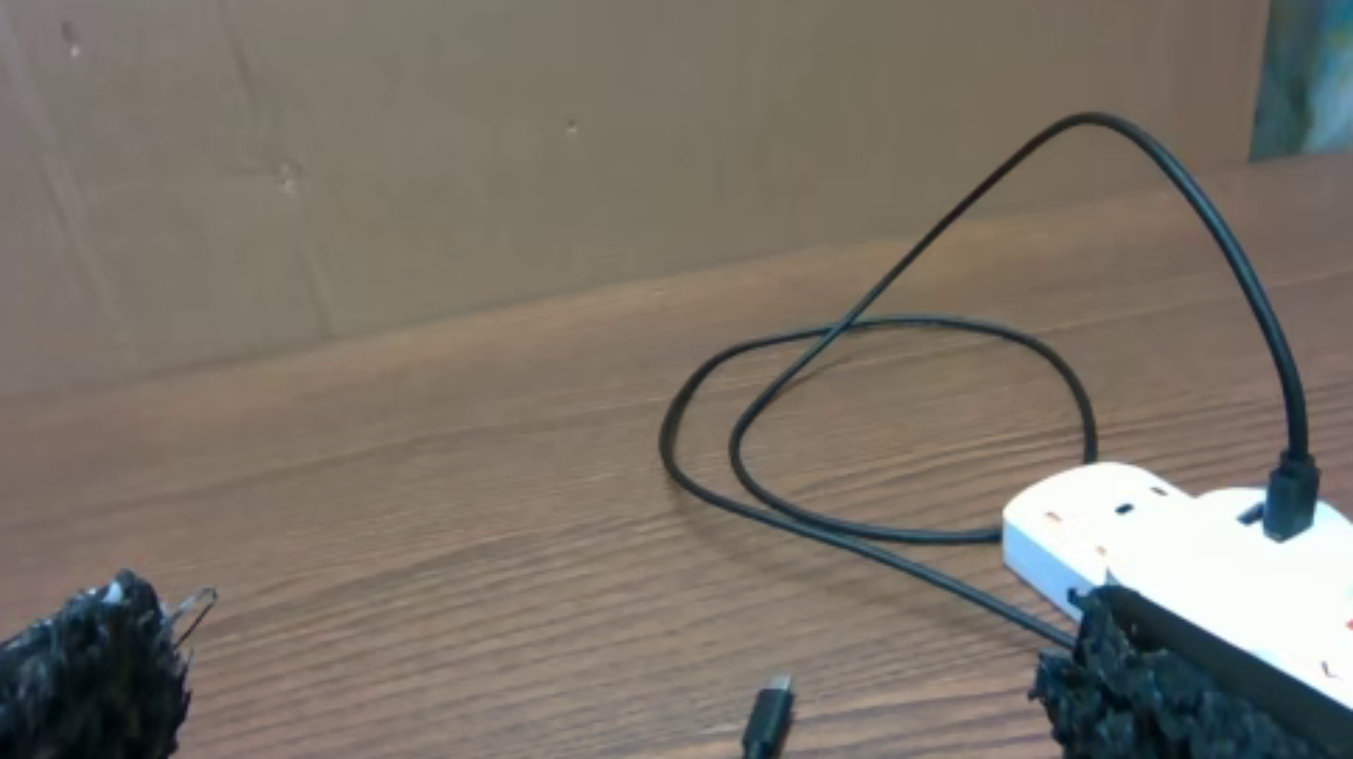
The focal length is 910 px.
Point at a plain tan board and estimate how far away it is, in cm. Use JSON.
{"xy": [659, 32], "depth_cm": 58.1}
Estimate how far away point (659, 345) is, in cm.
54.4
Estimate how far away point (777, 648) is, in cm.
32.5
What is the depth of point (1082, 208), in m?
0.620
